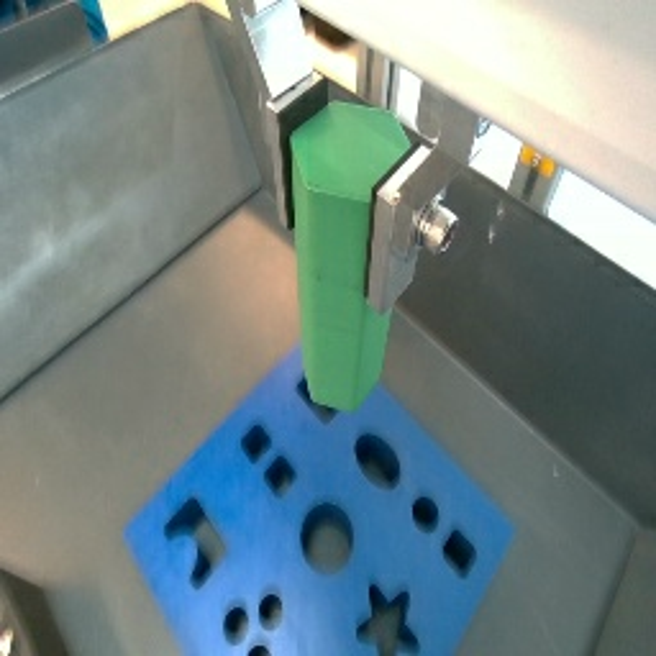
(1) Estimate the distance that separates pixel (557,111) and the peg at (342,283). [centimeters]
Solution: Around 8.1 centimeters.
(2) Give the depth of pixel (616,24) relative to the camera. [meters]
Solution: Depth: 0.056 meters.
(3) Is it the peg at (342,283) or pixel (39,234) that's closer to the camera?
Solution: That's the peg at (342,283).
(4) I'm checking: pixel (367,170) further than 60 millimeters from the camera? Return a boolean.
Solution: true
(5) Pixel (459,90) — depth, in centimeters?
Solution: It's about 7.4 centimeters away.
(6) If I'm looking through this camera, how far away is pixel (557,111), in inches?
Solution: Maybe 2.5 inches.
